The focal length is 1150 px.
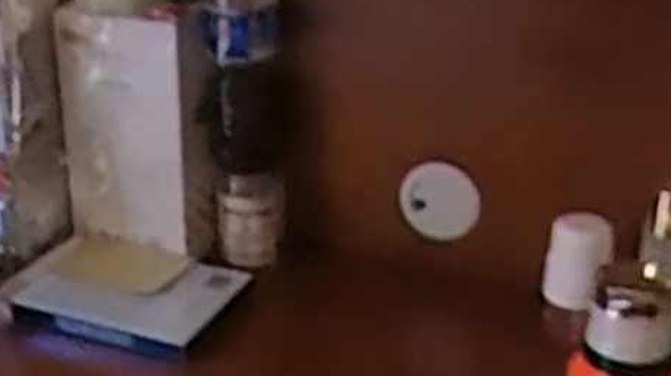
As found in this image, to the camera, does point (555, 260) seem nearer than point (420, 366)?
Yes

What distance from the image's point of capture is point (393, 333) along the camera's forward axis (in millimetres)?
1157

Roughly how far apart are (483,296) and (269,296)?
22.1 centimetres

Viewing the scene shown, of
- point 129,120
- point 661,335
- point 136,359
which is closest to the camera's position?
point 661,335

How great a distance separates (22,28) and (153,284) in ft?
0.867

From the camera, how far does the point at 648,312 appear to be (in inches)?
35.00

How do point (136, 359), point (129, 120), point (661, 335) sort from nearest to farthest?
1. point (661, 335)
2. point (136, 359)
3. point (129, 120)

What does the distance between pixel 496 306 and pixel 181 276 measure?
1.013ft

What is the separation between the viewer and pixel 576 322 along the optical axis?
1021mm

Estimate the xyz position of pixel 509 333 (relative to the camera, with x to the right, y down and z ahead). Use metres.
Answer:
(0.164, 0.137, 1.092)

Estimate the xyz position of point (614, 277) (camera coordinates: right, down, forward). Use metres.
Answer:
(0.220, 0.071, 0.923)

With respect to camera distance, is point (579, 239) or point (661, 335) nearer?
point (661, 335)

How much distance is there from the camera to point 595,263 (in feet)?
3.217

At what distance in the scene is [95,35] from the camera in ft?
3.420

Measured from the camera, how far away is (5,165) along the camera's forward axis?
1.043 meters

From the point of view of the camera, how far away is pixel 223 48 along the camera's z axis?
105.6cm

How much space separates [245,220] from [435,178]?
19.1 centimetres

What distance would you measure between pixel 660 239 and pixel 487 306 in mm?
195

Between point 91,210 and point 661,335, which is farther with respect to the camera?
point 91,210

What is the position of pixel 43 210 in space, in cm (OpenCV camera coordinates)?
(-29.1, 2.2, 112.9)

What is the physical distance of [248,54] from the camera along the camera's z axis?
106.5cm

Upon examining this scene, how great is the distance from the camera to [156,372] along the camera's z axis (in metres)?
0.997

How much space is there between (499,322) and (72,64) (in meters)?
0.473
